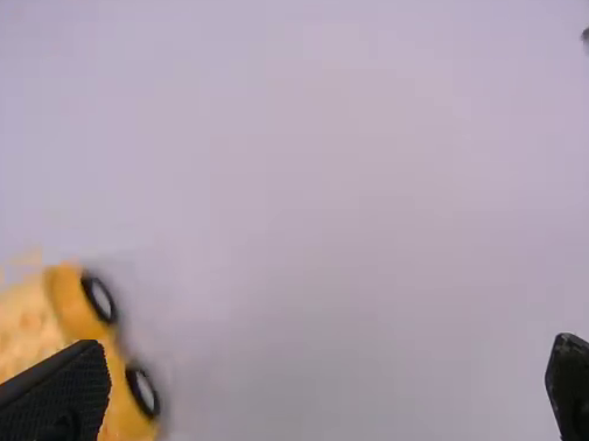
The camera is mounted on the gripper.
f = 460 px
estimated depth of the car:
189 millimetres
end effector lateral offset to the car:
109 millimetres left
